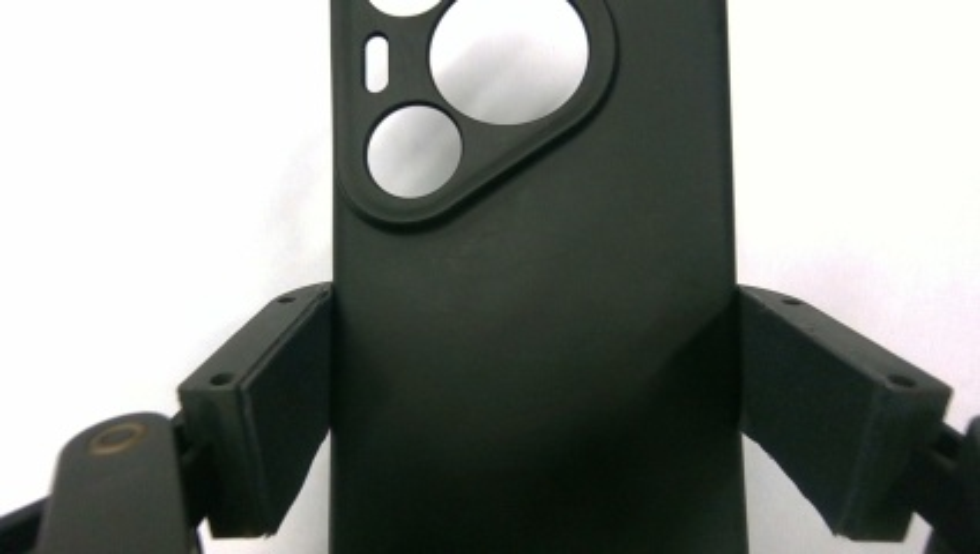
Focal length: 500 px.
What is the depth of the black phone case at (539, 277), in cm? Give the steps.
Actual span ≈ 6.8 cm
Edges: (336, 277), (733, 277)
Apparent span = 733 − 336 = 397 px
Distance from the camera = focal length × actual span / apparent span = 500 × 6.8 / 397 = 8.6 cm
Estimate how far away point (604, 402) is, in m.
0.085
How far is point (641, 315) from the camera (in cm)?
8.5
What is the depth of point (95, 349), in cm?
12.6
